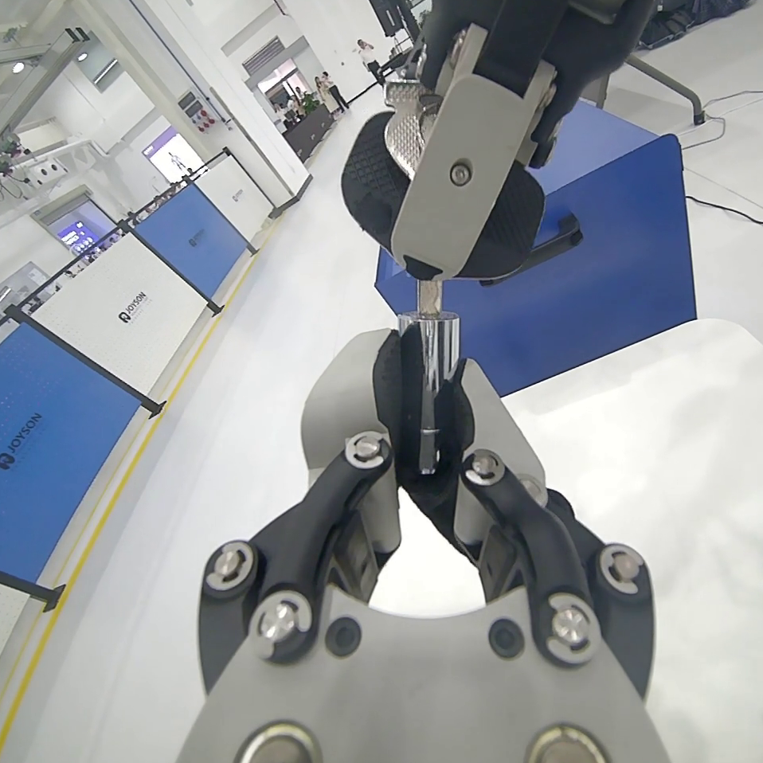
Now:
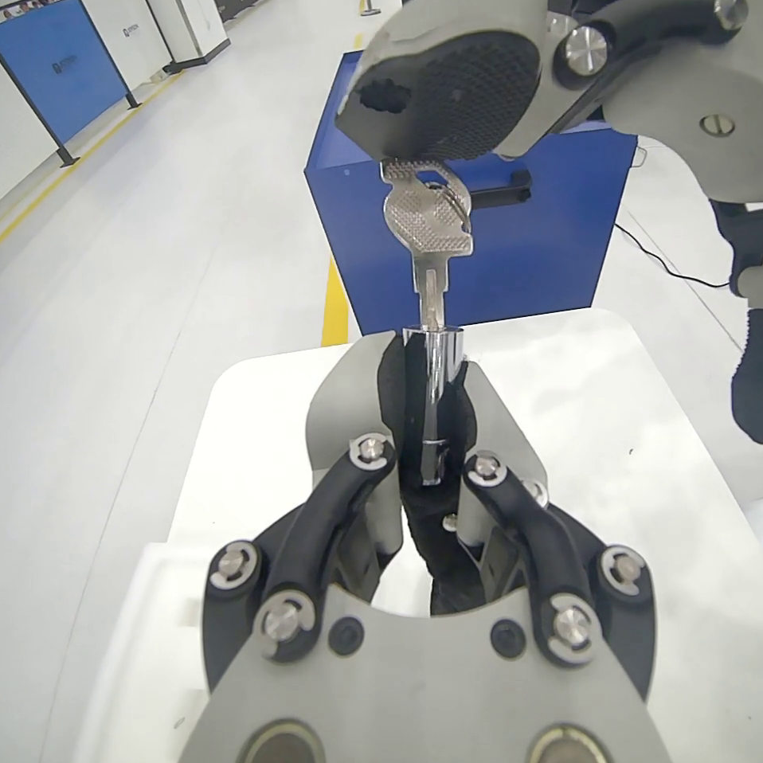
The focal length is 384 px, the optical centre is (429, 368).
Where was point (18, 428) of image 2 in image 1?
[212, 535]
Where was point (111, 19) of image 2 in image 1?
[221, 192]
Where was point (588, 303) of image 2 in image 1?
[693, 315]
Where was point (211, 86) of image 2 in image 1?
[306, 216]
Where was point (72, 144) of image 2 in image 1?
[216, 296]
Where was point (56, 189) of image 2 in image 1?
[212, 335]
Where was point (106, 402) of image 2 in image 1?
[274, 501]
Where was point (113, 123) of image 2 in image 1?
[242, 270]
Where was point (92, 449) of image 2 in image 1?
hidden
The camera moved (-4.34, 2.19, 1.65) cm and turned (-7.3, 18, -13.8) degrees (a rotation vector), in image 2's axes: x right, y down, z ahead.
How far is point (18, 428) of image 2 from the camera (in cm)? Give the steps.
Same point in image 1: (212, 535)
Lens distortion: too large to triangulate
Depth ≈ 133.9 cm
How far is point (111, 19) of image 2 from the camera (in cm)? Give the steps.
Same point in image 1: (221, 192)
Lens distortion: too large to triangulate
Depth ≈ 353.7 cm
